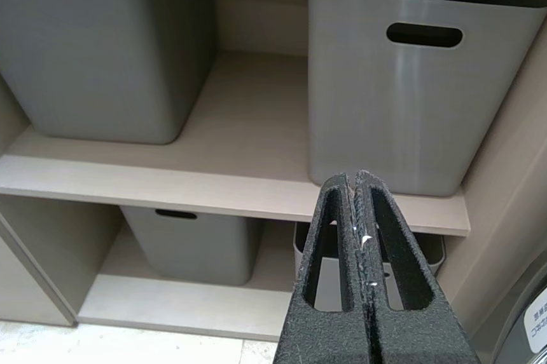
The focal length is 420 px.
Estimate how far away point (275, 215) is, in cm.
60.1
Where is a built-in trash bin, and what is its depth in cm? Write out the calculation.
Pixel: (422, 33)
Edge pixels: (308, 82), (511, 82)
Size in pixels = 511 - 308 = 203 px
Real size ~ 23.1 cm
Distance from the camera = focal length * real size / size in pixels = 420 * 23.1 / 203 = 47.8 cm
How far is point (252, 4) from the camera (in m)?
0.826
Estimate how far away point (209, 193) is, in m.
0.612
